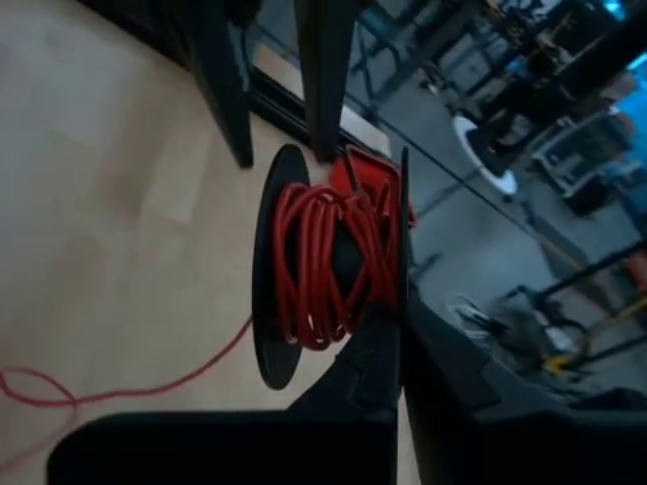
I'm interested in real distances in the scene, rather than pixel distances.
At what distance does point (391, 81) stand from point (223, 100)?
2.875 meters

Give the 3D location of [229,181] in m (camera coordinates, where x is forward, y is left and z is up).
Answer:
(0.493, 0.102, 0.068)

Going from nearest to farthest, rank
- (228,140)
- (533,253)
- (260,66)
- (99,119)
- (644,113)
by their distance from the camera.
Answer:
(228,140)
(99,119)
(260,66)
(533,253)
(644,113)

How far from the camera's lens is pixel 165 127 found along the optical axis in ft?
1.546

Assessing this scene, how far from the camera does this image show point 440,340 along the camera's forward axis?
79mm

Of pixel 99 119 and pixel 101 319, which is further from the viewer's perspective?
pixel 99 119

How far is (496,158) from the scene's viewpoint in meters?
1.742

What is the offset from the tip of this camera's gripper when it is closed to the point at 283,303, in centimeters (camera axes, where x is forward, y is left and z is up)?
(0.5, 2.9, 0.3)

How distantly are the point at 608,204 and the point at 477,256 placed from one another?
234.3cm

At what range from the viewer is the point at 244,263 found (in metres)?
0.446

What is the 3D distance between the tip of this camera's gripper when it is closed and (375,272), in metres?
0.013

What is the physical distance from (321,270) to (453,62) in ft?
12.806

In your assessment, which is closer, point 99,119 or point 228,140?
point 228,140

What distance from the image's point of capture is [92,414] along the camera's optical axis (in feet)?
0.964

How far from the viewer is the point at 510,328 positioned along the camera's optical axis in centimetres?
254.5

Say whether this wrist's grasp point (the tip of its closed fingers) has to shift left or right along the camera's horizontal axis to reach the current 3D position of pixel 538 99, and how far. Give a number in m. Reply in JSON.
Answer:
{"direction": "right", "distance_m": 0.799}

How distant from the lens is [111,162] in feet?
1.331

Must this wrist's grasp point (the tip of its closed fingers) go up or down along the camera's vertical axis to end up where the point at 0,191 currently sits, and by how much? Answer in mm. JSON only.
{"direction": "up", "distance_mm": 55}

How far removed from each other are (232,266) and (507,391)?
1.281 ft

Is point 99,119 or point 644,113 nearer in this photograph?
point 99,119

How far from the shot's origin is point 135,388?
1.043 ft

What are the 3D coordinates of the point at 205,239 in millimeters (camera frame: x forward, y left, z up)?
(429, 112, 3)

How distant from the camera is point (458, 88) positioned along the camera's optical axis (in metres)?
3.489

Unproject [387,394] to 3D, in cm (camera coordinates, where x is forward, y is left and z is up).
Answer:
(6.1, -0.9, -2.1)

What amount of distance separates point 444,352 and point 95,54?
0.506 meters

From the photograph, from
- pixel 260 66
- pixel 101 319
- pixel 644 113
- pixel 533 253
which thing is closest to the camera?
pixel 101 319

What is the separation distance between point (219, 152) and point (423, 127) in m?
2.989
